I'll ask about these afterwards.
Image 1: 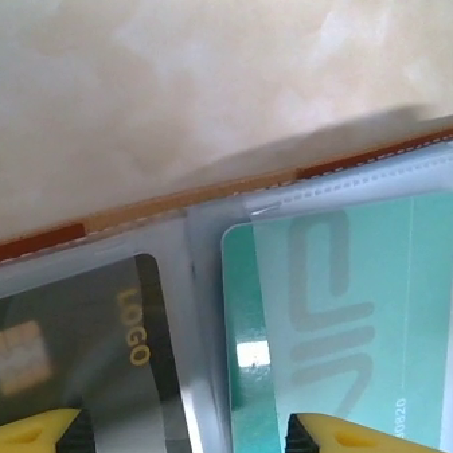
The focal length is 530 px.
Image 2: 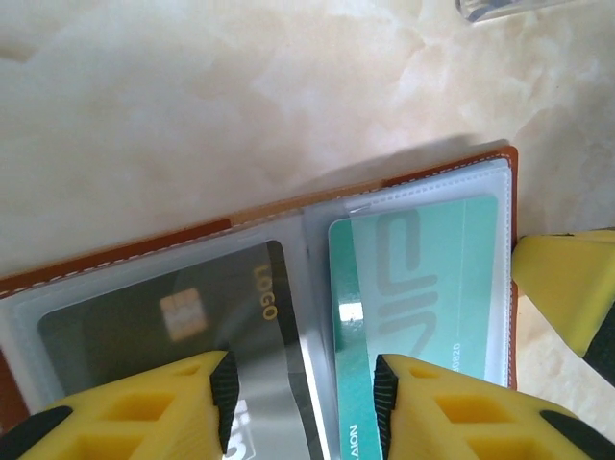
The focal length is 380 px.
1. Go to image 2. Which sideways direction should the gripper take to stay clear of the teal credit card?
Left.
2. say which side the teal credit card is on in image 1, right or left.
Right.
